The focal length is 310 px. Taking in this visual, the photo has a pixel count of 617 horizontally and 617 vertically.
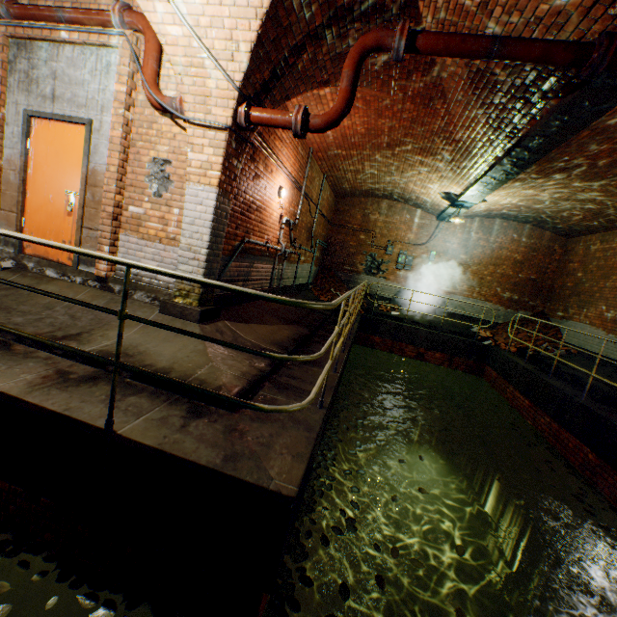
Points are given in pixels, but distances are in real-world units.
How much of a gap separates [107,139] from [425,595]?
34.9ft

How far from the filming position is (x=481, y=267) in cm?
1277

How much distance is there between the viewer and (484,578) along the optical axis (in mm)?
7051

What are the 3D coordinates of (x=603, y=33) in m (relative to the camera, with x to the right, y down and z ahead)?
(2.94, -2.75, 3.08)

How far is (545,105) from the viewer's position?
4.46 m

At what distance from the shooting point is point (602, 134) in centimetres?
505

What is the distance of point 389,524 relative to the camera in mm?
8594

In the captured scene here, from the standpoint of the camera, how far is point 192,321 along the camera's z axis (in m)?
4.30

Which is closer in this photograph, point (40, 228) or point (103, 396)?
point (103, 396)

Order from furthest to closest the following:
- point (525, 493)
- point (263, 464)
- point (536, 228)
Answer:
1. point (536, 228)
2. point (525, 493)
3. point (263, 464)

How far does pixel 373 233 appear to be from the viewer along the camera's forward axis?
13.5 metres

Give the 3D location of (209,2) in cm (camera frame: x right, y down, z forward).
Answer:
(-105, -326, 329)

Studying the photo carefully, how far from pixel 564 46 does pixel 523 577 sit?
30.5 feet

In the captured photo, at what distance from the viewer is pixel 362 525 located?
822 cm

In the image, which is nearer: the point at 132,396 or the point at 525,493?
the point at 132,396

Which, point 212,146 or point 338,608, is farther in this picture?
point 338,608

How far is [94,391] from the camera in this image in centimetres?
285

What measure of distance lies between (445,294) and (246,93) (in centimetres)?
1165

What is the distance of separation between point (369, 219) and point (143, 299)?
10.9 metres

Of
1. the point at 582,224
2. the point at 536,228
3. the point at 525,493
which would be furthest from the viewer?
the point at 536,228

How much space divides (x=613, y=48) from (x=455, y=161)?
4503mm

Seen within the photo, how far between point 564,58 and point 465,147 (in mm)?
3524

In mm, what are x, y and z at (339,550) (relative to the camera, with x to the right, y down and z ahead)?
(726, 5615, 7145)
